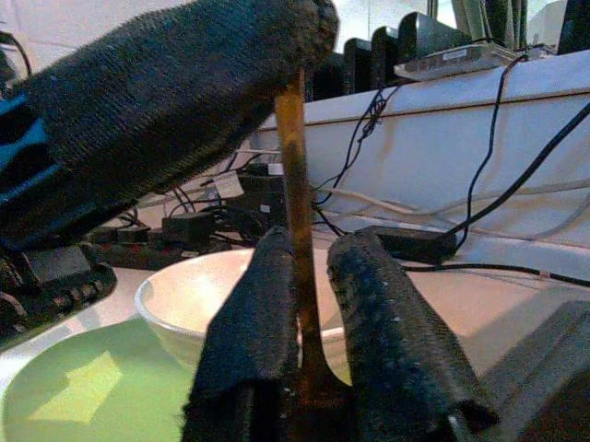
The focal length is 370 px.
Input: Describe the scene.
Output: Dark, fabric-textured robot fingers surround a thin brown stick-like object in the foreground. Behind them are a pale bowl and a green plate-like surface on a light tabletop. Black boxes and many loose cables lie along the white wall at the back.
Input: Give me the range from the camera to the spot at pixel (262, 187).
Output: Approximately 64.9 cm.
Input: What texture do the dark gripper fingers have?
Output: Rough, fabric-like
Input: For this image, determine the depth of the spot at pixel (159, 299).
Output: 24.7 cm.
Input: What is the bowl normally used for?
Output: Holding food
Input: Report the point-to-point distance between the white bowl near (198, 295) and the spot at pixel (159, 299).
Output: Looks like 2.9 cm.
Input: Relative to the camera, is the white bowl near (198, 295) farther off than the spot at pixel (392, 214)?
Output: No.
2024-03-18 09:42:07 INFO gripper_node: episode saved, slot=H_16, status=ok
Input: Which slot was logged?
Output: H_16
